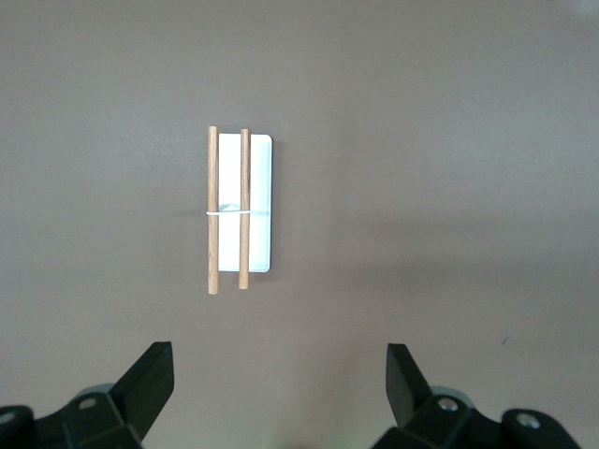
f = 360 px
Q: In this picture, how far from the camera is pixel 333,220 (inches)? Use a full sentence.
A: The range from the camera to pixel 333,220 is 25.4 inches.
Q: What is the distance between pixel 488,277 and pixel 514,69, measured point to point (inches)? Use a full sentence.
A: The distance of pixel 488,277 from pixel 514,69 is about 14.4 inches.
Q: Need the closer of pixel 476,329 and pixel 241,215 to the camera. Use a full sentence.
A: Checking pixel 476,329 against pixel 241,215, the one with less depth is pixel 241,215.
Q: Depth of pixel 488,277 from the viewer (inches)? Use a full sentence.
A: The depth at pixel 488,277 is 26.1 inches.
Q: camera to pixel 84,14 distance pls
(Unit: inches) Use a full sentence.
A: Looking through the camera, pixel 84,14 is about 23.6 inches away.
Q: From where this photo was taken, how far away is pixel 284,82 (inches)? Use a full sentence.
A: The camera sees pixel 284,82 at a depth of 24.2 inches.
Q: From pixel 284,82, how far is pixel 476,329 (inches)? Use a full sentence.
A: In the real scene, pixel 284,82 and pixel 476,329 are separated by 22.4 inches, point to point.
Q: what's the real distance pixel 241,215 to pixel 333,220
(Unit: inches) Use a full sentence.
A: The distance separating pixel 241,215 and pixel 333,220 is roughly 7.0 inches.
